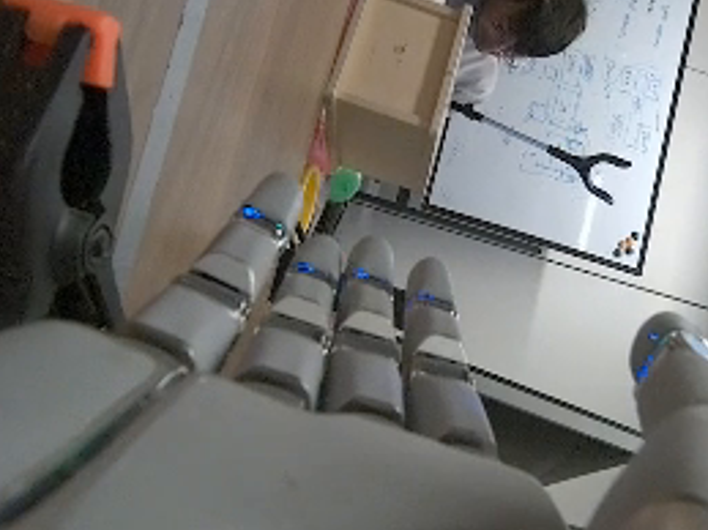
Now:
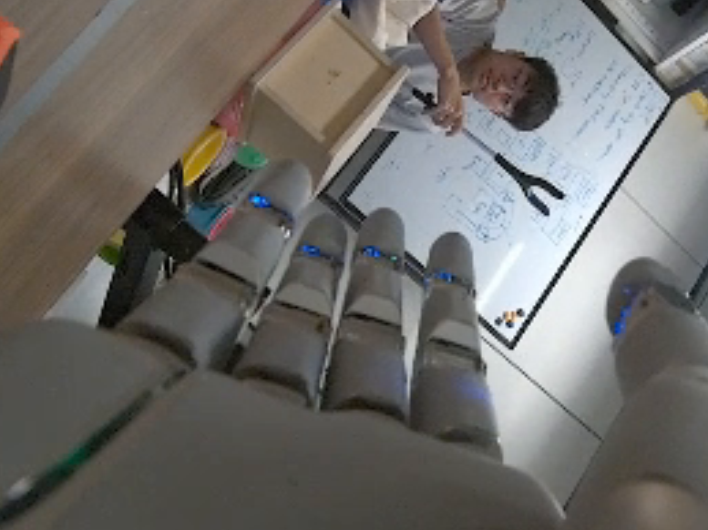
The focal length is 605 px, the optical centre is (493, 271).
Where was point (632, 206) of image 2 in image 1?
[705, 78]
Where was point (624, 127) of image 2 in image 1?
[667, 2]
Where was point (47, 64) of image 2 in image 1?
[153, 106]
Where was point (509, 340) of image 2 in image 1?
[632, 266]
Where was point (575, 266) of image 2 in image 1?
[671, 166]
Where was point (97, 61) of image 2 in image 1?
[197, 92]
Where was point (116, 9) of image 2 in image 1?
[195, 13]
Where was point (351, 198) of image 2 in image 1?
[429, 201]
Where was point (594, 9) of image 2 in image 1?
out of view
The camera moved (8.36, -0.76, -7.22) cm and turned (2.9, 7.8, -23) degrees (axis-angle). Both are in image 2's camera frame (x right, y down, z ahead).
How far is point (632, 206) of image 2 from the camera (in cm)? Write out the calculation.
Match in image 1: (705, 78)
Lens distortion: small, but non-square pixels can throw off triangulation
Depth ≈ 241.2 cm
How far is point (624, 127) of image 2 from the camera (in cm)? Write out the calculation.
Match in image 1: (667, 2)
Lens distortion: small, but non-square pixels can throw off triangulation
Depth ≈ 215.3 cm
